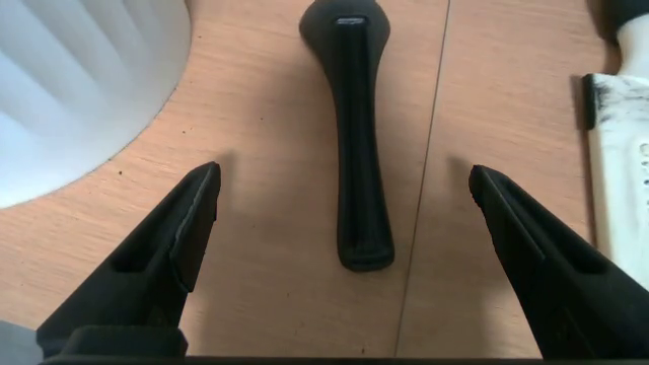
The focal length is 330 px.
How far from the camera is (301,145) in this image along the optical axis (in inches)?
6.45

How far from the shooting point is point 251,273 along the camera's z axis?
15.1 cm

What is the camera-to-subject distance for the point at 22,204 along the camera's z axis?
0.166 meters

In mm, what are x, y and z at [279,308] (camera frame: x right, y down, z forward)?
(-19, 56, 146)

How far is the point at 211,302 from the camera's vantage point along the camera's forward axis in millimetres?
146

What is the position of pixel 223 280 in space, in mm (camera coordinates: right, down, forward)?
(-44, 44, 149)

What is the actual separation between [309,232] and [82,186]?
0.391 ft

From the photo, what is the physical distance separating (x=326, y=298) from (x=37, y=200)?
6.03 inches

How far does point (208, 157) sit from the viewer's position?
0.165 meters

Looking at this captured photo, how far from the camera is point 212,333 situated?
0.141m

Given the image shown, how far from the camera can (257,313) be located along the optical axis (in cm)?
14.5

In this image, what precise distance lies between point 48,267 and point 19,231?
0.026m

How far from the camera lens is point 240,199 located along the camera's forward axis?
0.523 ft

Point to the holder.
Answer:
(71,81)

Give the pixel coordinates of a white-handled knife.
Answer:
(619,172)

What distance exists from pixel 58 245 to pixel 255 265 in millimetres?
98

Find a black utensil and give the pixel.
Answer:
[360,152]
